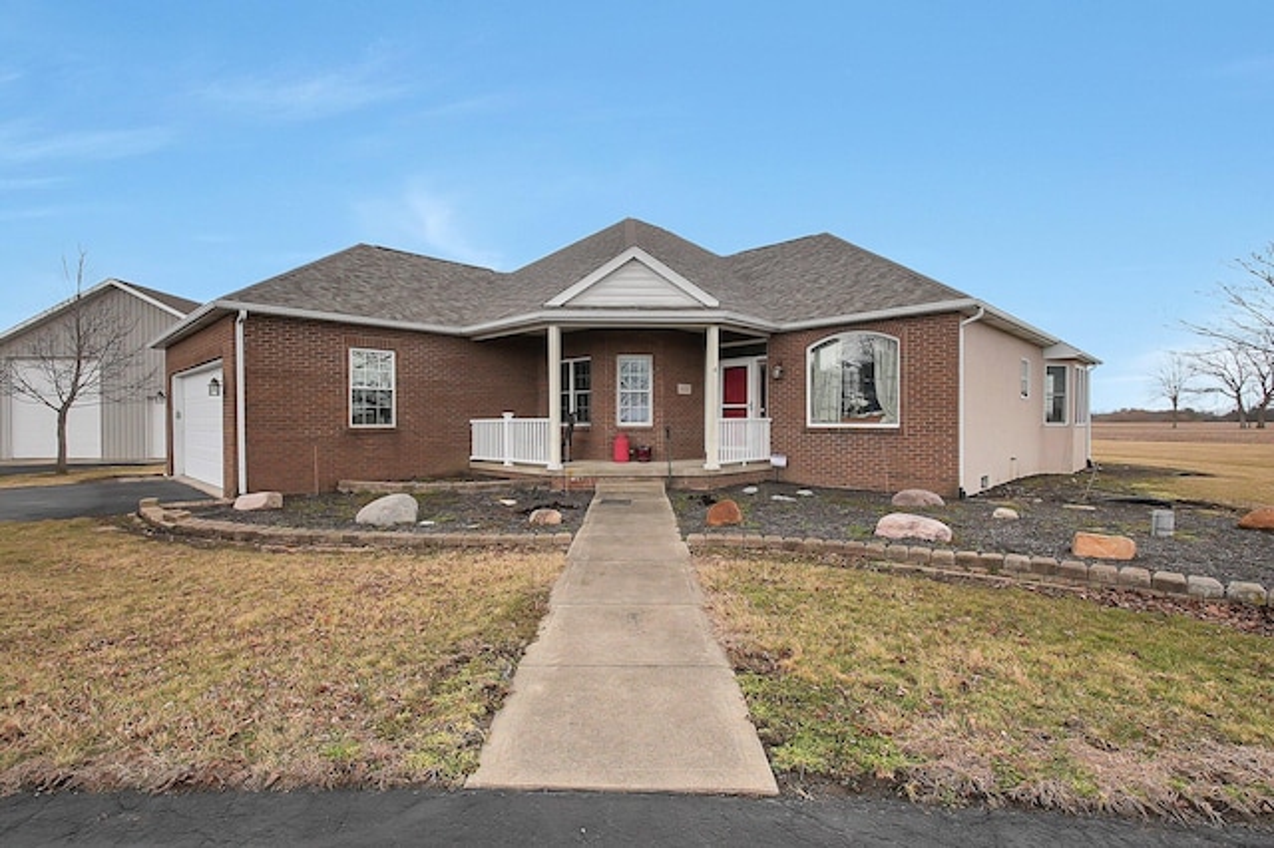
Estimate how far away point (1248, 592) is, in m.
5.188
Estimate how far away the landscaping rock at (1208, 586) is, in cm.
529.7
